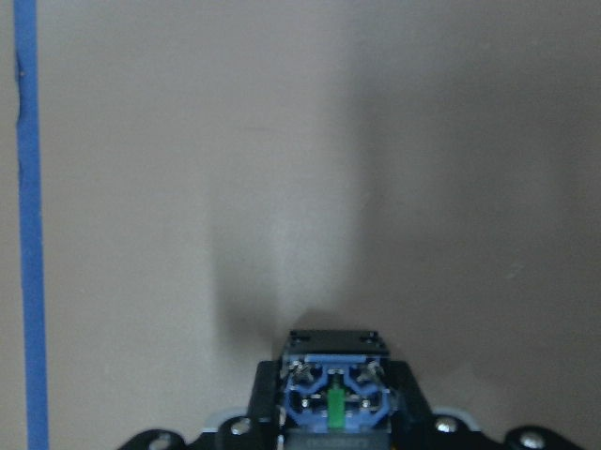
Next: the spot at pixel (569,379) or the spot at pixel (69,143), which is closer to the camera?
spot at pixel (569,379)
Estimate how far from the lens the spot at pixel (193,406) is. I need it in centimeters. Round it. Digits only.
17
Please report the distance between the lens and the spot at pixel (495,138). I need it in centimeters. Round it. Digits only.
15
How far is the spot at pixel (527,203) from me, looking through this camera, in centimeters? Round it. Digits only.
15
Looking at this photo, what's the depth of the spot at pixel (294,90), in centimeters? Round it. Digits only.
16
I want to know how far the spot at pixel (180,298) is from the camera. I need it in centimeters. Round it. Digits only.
17
